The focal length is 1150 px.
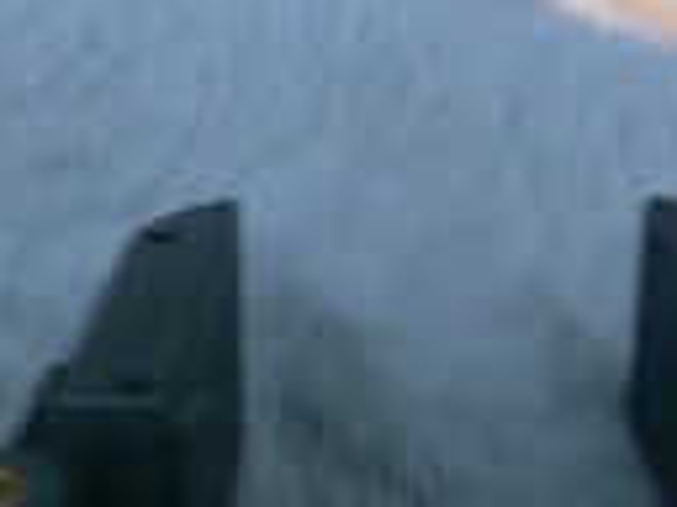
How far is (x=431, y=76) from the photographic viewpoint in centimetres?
11.6

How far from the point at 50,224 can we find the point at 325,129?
0.089 ft

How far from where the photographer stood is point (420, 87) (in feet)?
0.375

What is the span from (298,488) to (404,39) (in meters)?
0.049

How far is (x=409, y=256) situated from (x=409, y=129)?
0.016 meters

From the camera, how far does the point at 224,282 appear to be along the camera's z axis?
0.089 meters

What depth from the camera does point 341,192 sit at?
0.344 feet

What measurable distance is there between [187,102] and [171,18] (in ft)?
0.070

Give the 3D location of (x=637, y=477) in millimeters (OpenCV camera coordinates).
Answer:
(24, 18, 93)

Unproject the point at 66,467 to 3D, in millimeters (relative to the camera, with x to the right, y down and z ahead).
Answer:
(-16, 13, 69)

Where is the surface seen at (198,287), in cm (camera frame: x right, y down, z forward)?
(-1.0, 0.2, 8.2)

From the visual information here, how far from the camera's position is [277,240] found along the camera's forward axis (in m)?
0.101

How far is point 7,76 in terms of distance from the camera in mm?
130

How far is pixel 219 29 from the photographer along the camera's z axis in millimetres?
127

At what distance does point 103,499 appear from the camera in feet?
0.229

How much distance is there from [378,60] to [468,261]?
0.027m

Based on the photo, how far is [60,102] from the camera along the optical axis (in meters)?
0.127
